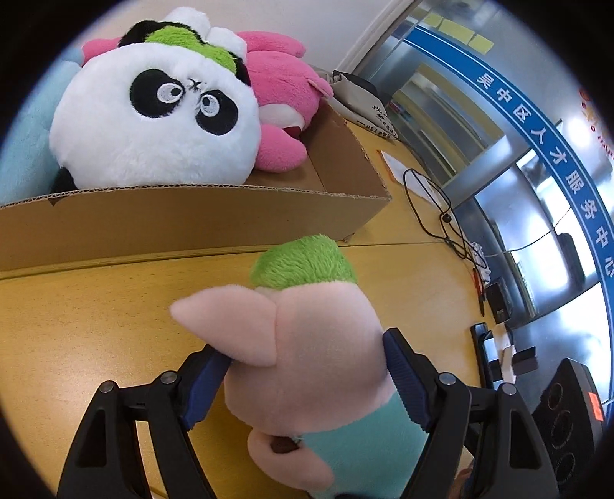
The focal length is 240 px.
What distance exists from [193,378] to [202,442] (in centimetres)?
9.7

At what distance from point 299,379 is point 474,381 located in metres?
0.345

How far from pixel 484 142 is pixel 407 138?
0.259 meters

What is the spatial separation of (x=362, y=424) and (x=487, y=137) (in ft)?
2.307

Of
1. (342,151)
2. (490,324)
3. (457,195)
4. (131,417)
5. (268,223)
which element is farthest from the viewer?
(457,195)

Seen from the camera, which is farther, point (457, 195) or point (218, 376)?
point (457, 195)

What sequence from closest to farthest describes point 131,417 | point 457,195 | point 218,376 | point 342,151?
point 131,417
point 218,376
point 342,151
point 457,195

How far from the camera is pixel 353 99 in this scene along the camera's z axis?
460 millimetres

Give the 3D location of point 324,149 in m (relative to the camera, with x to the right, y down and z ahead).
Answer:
(0.026, -0.143, 0.276)

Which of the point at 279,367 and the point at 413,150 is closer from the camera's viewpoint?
the point at 279,367

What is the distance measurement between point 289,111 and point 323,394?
0.879ft

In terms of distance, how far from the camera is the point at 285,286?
108mm

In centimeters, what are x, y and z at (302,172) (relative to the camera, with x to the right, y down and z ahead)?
(-0.2, -11.1, 28.1)

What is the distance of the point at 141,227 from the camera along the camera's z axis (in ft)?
0.409

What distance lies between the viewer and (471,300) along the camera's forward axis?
0.357 m

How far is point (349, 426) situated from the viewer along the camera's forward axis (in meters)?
0.094

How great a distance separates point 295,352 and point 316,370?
0.012m

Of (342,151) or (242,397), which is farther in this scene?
(342,151)

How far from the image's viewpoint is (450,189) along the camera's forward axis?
0.549 m

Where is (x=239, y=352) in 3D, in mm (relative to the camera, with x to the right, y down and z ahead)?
(-26, 37, 88)

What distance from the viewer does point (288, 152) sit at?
0.758ft

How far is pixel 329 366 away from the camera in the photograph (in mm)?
93

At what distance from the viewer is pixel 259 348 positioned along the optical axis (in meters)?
0.090
